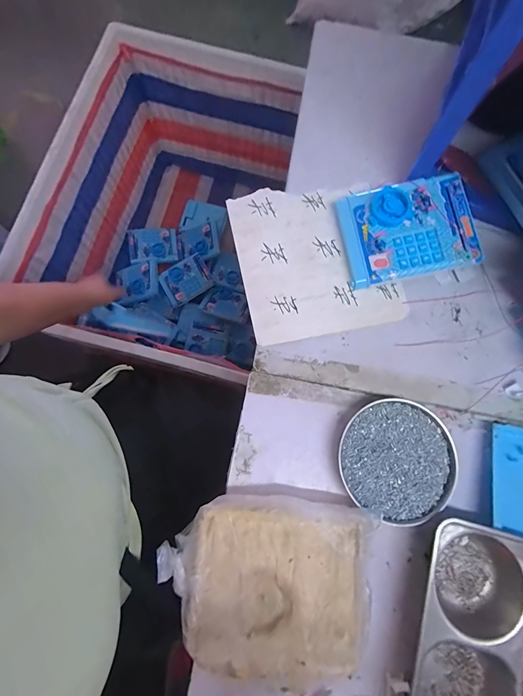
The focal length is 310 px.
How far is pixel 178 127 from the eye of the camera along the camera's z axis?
107.8cm

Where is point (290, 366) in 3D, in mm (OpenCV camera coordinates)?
(37, 23, 397)

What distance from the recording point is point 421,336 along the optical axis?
0.41 meters

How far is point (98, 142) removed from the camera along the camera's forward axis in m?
0.86

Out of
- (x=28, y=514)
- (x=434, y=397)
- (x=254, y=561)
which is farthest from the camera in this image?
(x=434, y=397)

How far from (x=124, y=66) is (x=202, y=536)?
1162 mm

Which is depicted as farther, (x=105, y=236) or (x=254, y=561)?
(x=105, y=236)

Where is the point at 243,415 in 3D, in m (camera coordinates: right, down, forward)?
(-0.022, 0.084, 0.388)

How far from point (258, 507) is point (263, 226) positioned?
357mm

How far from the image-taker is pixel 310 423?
391 millimetres

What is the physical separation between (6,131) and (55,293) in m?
1.31

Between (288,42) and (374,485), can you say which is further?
(288,42)

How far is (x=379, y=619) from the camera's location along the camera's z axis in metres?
0.35

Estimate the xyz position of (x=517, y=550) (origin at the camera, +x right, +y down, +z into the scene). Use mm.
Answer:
(273, 216, 335)

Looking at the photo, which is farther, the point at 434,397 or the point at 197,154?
the point at 197,154

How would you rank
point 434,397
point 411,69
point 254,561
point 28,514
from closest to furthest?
1. point 28,514
2. point 254,561
3. point 434,397
4. point 411,69

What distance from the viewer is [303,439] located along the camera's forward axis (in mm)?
387

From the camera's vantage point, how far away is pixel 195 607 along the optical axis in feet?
1.03

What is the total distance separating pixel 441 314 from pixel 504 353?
0.300ft

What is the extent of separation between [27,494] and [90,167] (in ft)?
3.00

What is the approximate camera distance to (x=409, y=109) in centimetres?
49.3

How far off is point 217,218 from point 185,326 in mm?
420

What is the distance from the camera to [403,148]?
489mm
